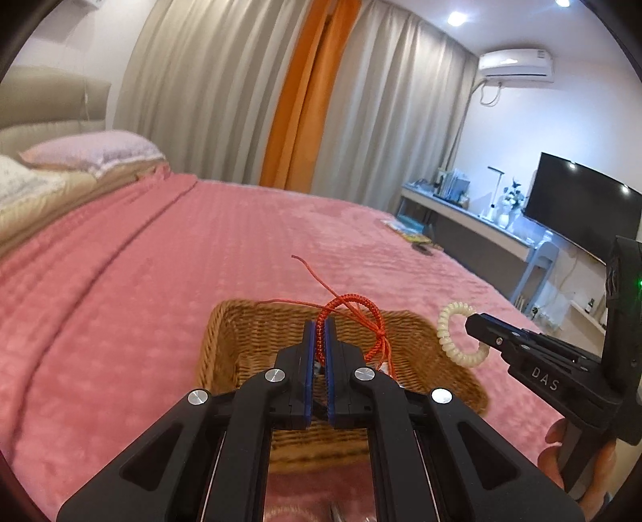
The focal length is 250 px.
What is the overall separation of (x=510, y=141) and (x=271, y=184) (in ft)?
6.937

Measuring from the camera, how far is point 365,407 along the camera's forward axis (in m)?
0.067

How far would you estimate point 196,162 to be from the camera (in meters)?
1.619

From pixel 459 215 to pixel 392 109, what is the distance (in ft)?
3.670

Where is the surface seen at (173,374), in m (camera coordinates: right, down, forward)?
(-0.160, 0.118, 0.215)

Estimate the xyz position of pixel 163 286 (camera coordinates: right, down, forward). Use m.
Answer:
(-0.256, 0.032, 0.342)

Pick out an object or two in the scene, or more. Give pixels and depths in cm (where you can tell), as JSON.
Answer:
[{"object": "pink bed", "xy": [161, 280], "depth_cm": 35.2}, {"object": "red cord bracelet", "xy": [361, 310]}]

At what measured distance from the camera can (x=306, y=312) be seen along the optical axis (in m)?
0.293

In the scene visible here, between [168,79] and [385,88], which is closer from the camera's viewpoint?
[168,79]

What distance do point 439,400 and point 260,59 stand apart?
83.64 inches

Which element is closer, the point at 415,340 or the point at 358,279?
the point at 415,340

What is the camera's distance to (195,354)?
25.1 centimetres

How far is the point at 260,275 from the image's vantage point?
0.457 metres

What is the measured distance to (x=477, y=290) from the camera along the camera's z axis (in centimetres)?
67.4

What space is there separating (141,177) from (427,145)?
2.321 meters

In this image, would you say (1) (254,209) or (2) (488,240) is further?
(2) (488,240)

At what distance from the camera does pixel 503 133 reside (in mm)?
1509

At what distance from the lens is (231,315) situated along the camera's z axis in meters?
0.262
